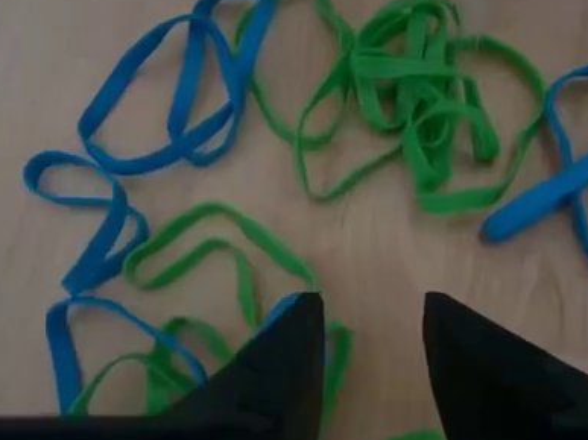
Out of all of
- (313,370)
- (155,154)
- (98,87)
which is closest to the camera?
(313,370)

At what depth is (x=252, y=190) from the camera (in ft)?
0.550

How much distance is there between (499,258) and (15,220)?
0.163 metres

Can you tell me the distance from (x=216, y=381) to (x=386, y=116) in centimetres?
12.0

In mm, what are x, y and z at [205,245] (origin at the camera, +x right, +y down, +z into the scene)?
(-28, 8, 164)

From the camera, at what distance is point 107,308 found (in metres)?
0.162

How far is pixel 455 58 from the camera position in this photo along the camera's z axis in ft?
0.550

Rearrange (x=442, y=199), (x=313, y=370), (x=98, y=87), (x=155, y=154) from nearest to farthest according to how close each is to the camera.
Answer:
1. (x=313, y=370)
2. (x=442, y=199)
3. (x=155, y=154)
4. (x=98, y=87)

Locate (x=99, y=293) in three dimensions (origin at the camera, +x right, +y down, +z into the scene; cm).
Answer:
(-6.3, 2.4, 16.5)

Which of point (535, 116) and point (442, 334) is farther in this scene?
point (535, 116)

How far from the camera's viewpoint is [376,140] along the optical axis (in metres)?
0.166

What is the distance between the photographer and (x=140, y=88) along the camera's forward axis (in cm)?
18.8

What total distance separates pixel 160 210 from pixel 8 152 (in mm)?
65

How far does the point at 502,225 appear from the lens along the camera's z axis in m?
0.143

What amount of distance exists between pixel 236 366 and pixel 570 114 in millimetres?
144

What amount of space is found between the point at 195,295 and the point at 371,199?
6.4cm

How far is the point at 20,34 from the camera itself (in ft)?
0.673

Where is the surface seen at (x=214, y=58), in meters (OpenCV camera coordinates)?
(-0.029, -0.060, 0.186)

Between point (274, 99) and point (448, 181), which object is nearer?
point (448, 181)

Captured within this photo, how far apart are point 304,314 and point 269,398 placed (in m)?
0.031

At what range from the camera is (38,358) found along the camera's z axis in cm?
16.1

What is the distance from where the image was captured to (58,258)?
6.74 inches

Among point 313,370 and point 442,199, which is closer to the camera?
point 313,370
